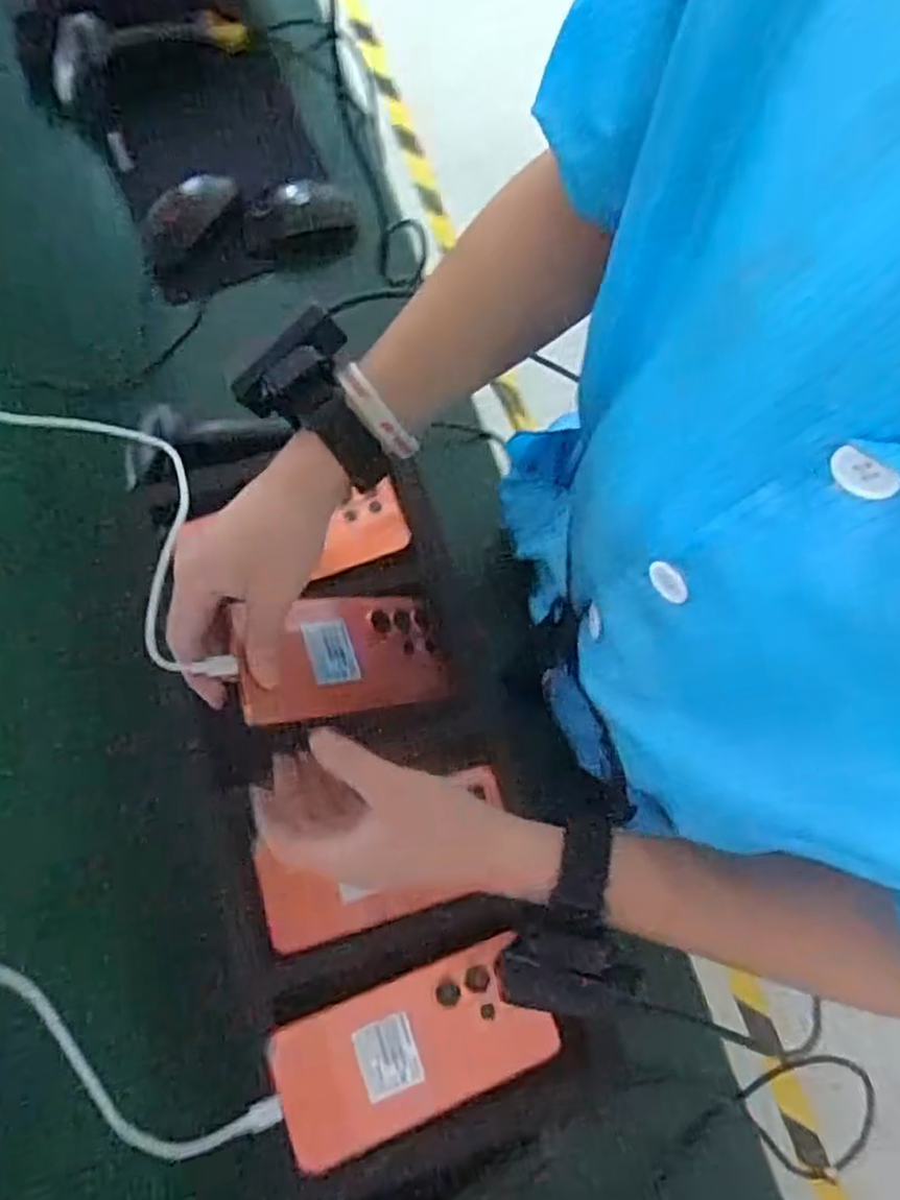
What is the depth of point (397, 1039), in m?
0.486
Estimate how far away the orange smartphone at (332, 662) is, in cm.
52.3
